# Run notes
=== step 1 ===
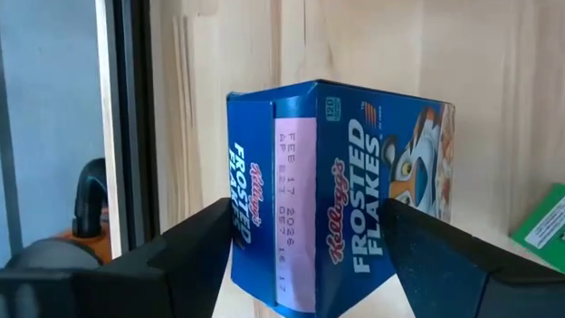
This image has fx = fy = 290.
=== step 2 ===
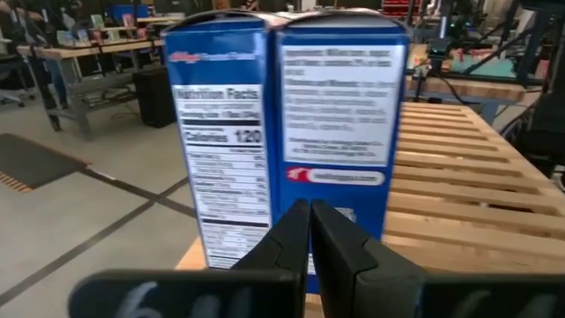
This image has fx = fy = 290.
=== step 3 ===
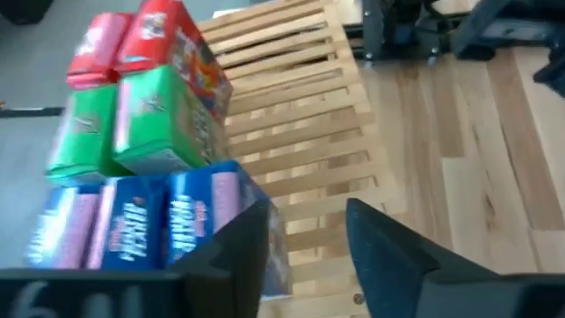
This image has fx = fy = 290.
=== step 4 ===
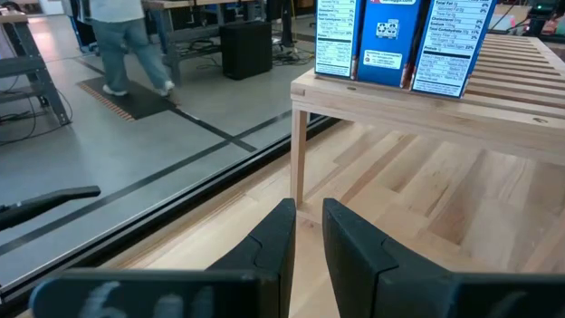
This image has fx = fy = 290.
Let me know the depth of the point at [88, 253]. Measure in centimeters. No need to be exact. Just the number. 30
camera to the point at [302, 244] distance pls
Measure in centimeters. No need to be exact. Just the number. 33
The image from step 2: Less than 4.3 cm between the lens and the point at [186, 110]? No
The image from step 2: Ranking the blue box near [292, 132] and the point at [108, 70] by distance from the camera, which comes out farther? point at [108, 70]
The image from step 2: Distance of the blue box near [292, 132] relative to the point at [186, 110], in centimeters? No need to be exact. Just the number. 4
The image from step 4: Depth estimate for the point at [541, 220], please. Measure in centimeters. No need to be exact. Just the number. 36
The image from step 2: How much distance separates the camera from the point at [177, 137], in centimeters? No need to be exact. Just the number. 299
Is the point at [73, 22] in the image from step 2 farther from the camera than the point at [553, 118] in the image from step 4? Yes
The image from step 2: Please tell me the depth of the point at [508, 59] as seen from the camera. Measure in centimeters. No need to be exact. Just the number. 148
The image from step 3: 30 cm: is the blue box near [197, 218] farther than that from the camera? No
